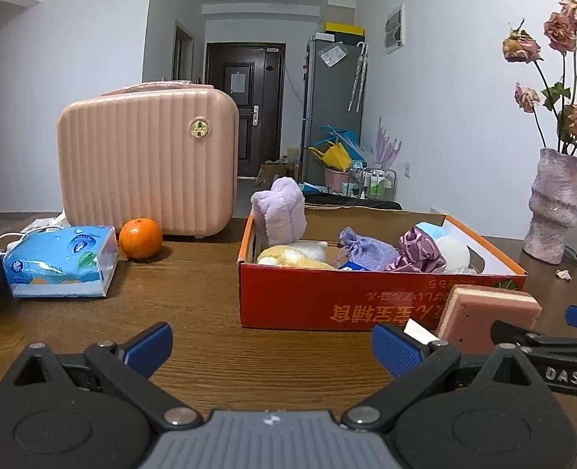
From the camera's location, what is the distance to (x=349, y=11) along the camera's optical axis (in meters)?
2.970

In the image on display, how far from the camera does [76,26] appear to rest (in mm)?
1922

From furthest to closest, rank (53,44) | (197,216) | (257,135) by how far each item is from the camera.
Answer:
1. (257,135)
2. (53,44)
3. (197,216)

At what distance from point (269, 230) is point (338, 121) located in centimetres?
280.4

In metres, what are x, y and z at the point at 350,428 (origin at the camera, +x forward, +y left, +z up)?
(0.055, -0.013, -0.040)

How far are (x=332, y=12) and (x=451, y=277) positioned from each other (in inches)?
151.74

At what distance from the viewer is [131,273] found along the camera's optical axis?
1.224ft

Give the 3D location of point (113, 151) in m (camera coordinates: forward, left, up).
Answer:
(0.415, 0.266, 0.131)

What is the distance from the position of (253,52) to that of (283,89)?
2.495 ft

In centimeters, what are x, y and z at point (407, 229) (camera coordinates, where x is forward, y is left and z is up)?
(49.8, -19.8, 1.0)

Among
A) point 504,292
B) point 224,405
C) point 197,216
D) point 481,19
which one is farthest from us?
point 481,19

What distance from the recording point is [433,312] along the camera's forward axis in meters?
0.294

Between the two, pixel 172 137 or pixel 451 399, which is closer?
pixel 451 399

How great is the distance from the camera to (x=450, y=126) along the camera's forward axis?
132.5 cm

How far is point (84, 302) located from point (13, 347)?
0.107m

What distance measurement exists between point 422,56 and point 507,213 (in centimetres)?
114.6

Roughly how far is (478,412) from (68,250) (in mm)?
386

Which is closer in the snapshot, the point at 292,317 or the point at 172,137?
the point at 292,317

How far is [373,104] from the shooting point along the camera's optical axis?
2537 millimetres

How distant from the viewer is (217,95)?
0.408m

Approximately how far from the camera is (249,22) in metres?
3.887

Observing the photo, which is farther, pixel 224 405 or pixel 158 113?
pixel 158 113

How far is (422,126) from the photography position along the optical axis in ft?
5.360
